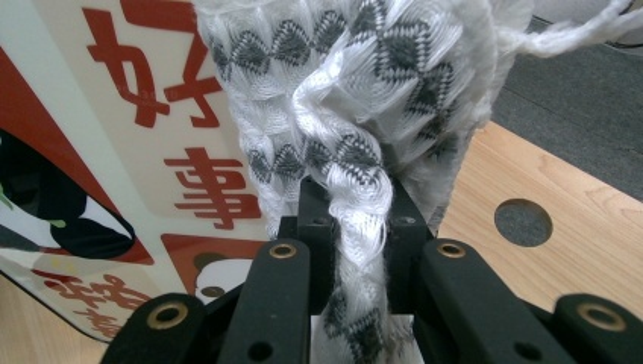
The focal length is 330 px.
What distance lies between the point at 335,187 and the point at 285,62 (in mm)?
32

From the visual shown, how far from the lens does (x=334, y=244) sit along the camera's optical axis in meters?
0.080

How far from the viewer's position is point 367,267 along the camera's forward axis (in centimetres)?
7.6

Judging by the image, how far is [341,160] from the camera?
0.080 m

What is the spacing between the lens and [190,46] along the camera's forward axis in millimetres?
83

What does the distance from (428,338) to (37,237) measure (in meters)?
0.233

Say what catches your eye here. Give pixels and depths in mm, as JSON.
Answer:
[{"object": "cloth", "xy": [357, 97], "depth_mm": 72}]

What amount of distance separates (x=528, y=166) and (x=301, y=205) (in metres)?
0.335

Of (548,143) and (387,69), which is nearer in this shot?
(387,69)

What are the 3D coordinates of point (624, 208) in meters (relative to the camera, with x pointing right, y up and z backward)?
(0.277, -0.024, -0.299)

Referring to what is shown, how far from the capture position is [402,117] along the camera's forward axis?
2.94 inches

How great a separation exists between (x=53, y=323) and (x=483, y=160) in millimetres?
487

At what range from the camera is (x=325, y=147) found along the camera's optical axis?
7.9 centimetres

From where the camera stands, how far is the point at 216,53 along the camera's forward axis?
0.257ft

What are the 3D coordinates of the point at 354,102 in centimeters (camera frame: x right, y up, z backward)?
(0.7, 1.8, -7.3)

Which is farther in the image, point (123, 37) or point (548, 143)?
point (548, 143)

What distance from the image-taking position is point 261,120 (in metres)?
0.088

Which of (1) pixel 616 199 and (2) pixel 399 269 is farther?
(1) pixel 616 199
